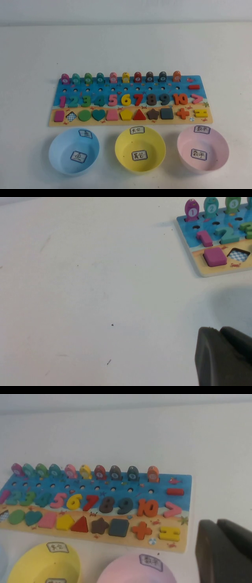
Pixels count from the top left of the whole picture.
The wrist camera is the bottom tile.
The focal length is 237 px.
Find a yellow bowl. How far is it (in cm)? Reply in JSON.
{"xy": [43, 564], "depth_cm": 42.3}
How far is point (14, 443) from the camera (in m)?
0.76
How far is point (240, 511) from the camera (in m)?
0.42
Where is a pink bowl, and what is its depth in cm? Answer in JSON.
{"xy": [137, 573], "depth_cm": 38.4}
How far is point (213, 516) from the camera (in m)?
0.42
